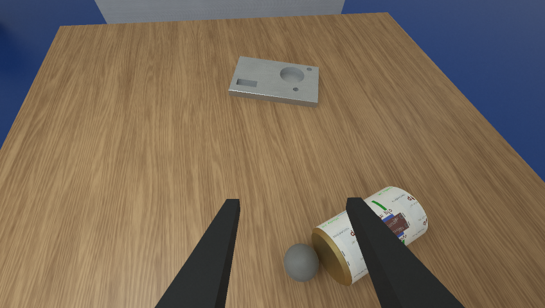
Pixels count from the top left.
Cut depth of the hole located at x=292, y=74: 12 mm
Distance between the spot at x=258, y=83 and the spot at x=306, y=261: 310 mm
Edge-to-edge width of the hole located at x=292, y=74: 48 mm
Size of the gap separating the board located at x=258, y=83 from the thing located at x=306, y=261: 245 mm
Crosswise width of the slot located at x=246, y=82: 16 mm
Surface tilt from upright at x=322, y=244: 0°
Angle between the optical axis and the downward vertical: 32°
